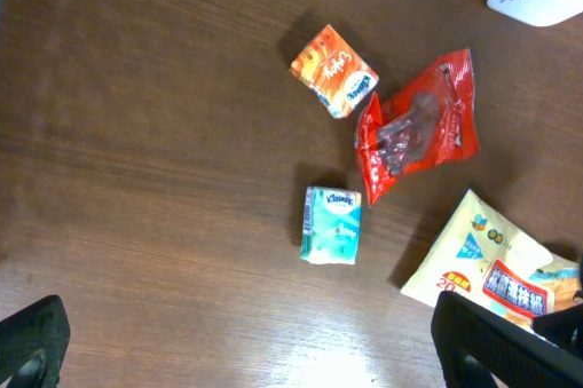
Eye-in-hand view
> The orange packet near column 329, row 68 — how long is it?
73 mm.
> Let me know the depth of the orange packet near column 329, row 68.
351 mm.
> Does the orange packet near column 329, row 68 have a width larger than 30 mm?
Yes.
> What is the Euclidean distance between the orange packet near column 329, row 68 and the red bag near column 416, row 131?
106 mm.
> From the camera, how far is the red bag near column 416, row 131?
363 mm.
